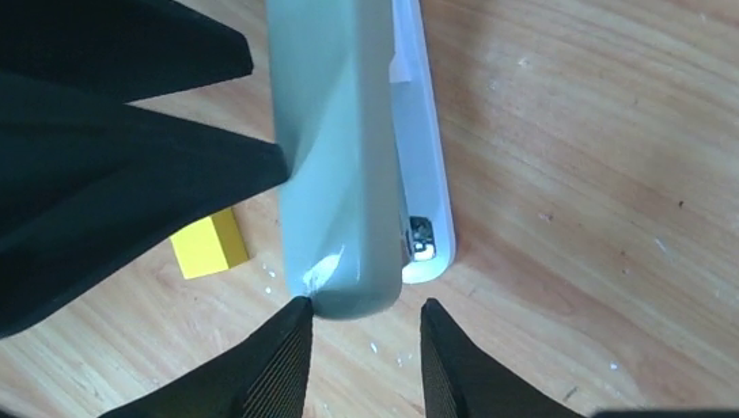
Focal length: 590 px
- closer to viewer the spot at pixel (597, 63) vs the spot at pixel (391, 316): the spot at pixel (597, 63)
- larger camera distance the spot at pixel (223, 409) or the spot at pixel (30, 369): the spot at pixel (30, 369)
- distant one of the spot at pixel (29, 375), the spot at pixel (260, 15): the spot at pixel (29, 375)
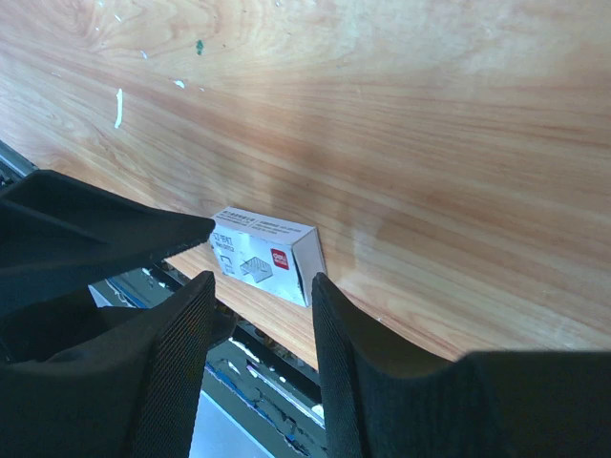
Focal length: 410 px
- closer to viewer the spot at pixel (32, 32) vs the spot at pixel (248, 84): the spot at pixel (248, 84)
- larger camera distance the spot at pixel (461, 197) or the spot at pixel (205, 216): the spot at pixel (205, 216)
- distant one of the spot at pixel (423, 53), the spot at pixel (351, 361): the spot at pixel (423, 53)
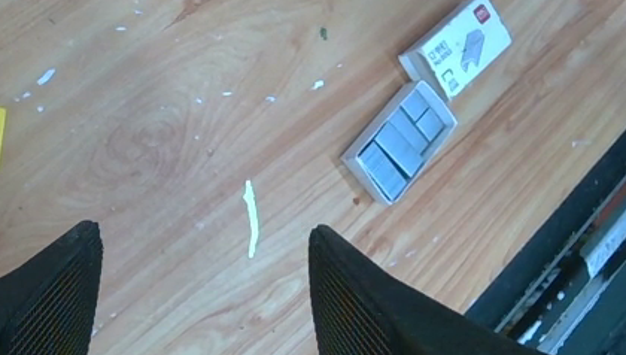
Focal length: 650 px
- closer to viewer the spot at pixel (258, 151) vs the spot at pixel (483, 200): the spot at pixel (258, 151)
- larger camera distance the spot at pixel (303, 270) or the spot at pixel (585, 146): the spot at pixel (585, 146)
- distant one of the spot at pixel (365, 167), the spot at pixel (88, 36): the spot at pixel (365, 167)
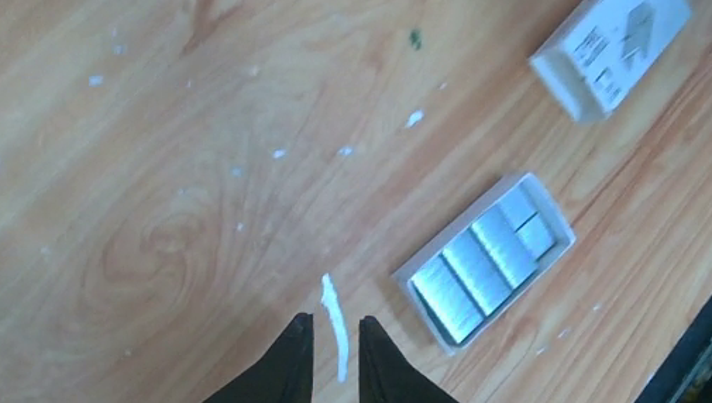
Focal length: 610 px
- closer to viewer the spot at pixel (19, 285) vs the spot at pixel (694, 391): the spot at pixel (19, 285)
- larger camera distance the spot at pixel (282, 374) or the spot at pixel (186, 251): the spot at pixel (186, 251)
